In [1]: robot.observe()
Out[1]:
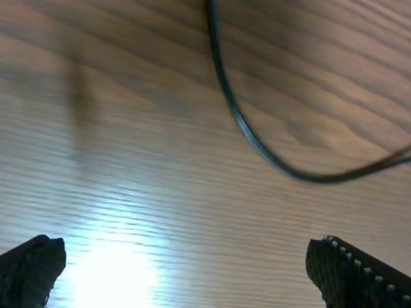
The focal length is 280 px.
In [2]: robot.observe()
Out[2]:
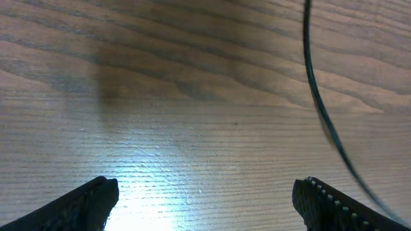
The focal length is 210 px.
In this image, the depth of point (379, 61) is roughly 202mm.
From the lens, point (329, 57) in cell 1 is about 174mm away.
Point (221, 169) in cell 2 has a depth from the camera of 169mm.
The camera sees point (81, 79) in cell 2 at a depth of 134mm.
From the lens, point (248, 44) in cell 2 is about 163mm away.
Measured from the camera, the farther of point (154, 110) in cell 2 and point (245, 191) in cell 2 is point (245, 191) in cell 2.
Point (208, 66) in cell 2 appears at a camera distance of 156mm.
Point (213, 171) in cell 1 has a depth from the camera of 169mm.
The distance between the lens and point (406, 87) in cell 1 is 194mm.
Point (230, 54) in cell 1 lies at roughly 157mm from the camera.
